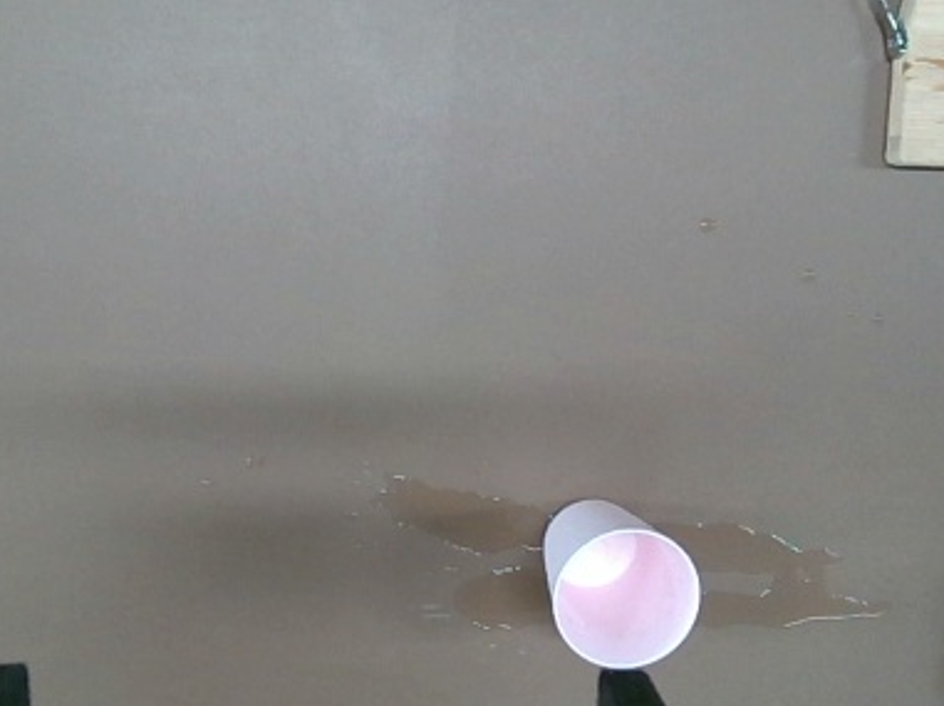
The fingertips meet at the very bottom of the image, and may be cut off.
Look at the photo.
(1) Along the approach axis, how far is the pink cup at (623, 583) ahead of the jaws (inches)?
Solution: 15.2
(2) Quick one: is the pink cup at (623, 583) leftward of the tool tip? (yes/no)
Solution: No
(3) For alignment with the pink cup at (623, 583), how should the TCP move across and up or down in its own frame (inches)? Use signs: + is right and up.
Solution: [6.0, -4.8]
